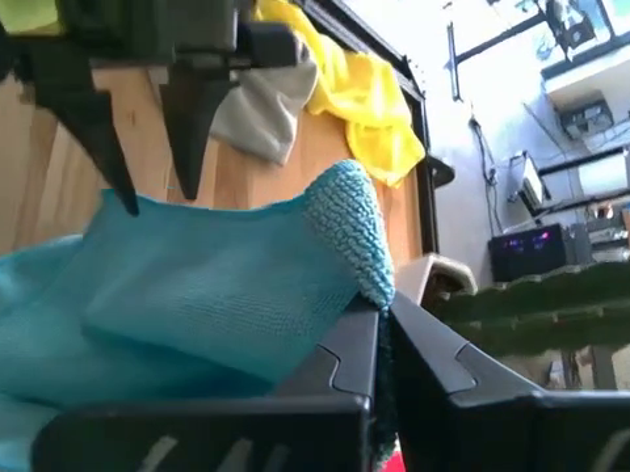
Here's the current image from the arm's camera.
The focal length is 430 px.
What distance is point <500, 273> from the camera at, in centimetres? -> Around 291.1 cm.
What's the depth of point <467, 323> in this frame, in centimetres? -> Around 36.5 cm.
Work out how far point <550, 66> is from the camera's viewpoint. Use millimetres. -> Around 4591 mm.
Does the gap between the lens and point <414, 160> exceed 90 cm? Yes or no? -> No.
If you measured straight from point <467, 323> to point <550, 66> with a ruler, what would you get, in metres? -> Around 5.298 m.
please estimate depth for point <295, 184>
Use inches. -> Around 19.5 in.
